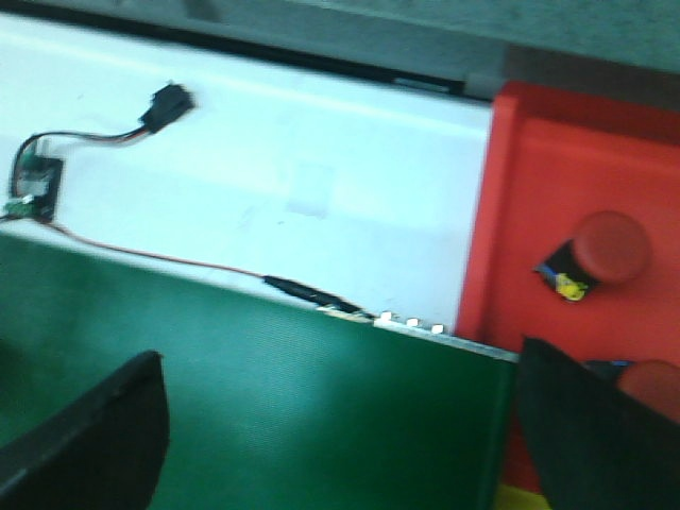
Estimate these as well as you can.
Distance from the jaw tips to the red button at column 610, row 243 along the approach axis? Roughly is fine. approx. 6 inches
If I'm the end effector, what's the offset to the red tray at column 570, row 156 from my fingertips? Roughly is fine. 6 inches to the right; 0 inches up; 10 inches forward
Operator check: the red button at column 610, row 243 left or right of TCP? right
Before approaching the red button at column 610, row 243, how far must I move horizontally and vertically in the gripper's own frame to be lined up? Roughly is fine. 5 inches to the right; 1 inch down
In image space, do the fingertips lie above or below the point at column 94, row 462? above
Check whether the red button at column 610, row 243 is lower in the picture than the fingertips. no
